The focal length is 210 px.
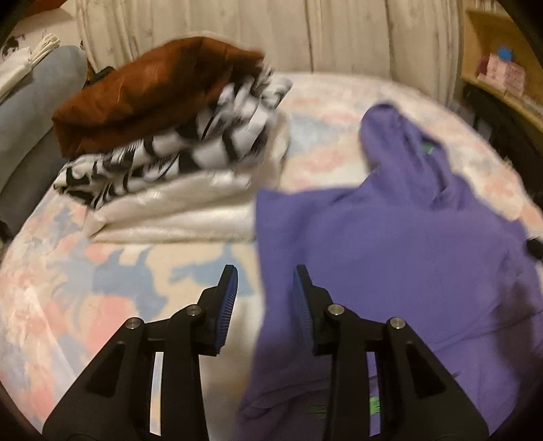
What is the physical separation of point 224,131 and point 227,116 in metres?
0.014

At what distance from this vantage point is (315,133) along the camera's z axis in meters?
0.398

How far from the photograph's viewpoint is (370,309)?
0.493 ft

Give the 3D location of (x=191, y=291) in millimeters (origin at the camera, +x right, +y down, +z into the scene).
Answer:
(-75, 76, 192)

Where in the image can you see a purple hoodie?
(400, 258)

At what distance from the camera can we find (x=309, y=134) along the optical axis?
39.4 centimetres

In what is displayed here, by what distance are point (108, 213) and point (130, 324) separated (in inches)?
7.99

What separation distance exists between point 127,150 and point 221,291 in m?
0.166

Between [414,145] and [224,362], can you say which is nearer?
[224,362]

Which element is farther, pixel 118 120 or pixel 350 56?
pixel 350 56

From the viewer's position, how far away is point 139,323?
2.48 inches

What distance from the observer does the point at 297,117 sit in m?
0.460

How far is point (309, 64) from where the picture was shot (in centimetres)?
99.1

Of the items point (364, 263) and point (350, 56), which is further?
point (350, 56)

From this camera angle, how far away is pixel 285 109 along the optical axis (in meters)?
0.503

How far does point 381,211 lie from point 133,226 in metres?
0.302

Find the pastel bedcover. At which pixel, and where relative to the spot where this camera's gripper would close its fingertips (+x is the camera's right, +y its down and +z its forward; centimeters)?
[101, 282], offset (-20.6, 4.9, 6.4)

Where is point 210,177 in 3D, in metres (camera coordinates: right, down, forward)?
(-0.052, -0.034, 0.188)

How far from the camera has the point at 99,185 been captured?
0.189 meters
